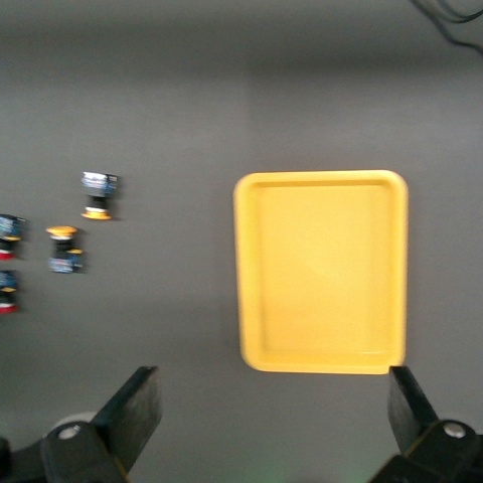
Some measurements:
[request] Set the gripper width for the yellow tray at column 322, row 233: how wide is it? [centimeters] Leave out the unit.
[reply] 27.1
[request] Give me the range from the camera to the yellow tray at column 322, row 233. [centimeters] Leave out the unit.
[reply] 64.5
